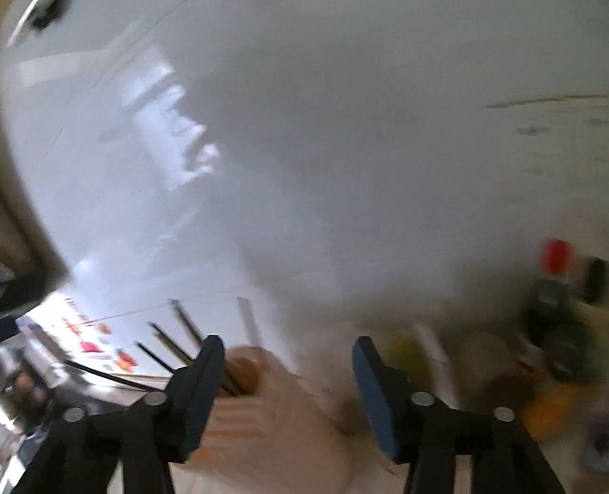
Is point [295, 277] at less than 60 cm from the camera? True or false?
True

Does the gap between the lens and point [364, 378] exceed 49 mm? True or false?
True

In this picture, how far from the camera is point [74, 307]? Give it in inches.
16.1 in, roughly.

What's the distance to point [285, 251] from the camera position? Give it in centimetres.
Somewhere near 28.1 cm.

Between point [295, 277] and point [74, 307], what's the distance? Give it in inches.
roughly 17.4 in

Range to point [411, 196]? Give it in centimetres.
Maybe 23.3 cm.

